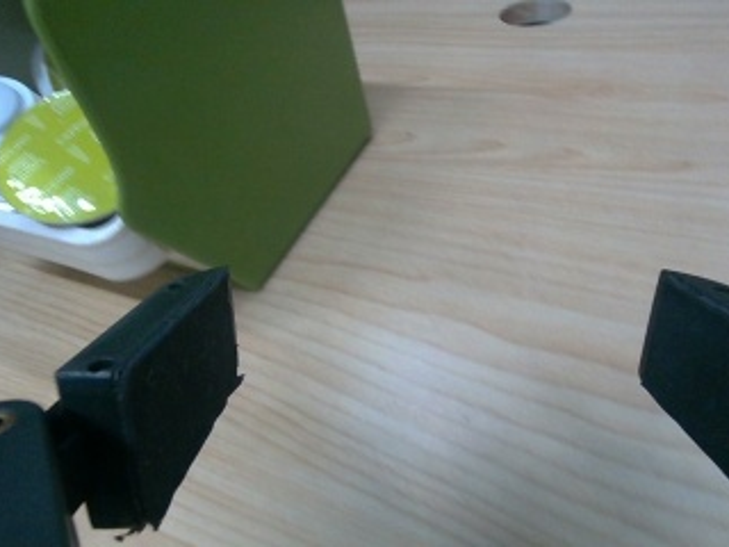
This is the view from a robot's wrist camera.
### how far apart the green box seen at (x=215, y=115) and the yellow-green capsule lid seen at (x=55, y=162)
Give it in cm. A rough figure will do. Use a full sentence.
Between the green box seen at (x=215, y=115) and the yellow-green capsule lid seen at (x=55, y=162), the distance is 5 centimetres.

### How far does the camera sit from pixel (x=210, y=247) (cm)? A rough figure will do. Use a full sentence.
From the viewpoint of this photo, pixel (x=210, y=247) is 19 centimetres away.

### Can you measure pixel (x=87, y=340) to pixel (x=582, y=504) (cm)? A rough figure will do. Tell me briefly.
Going straight from pixel (x=87, y=340) to pixel (x=582, y=504) covers 20 centimetres.

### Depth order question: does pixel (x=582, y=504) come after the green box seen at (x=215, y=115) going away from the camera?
No.

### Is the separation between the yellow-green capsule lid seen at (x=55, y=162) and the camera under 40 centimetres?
Yes.

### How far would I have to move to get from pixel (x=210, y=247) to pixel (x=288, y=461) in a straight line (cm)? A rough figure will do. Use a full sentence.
In the real scene, pixel (x=210, y=247) and pixel (x=288, y=461) are separated by 8 centimetres, point to point.

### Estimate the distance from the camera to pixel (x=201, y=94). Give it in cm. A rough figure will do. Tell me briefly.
Pixel (x=201, y=94) lies at roughly 17 centimetres from the camera.

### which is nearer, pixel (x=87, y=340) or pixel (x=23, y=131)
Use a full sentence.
Looking at pixel (x=87, y=340) and pixel (x=23, y=131), what sits nearer the lens is pixel (x=23, y=131).

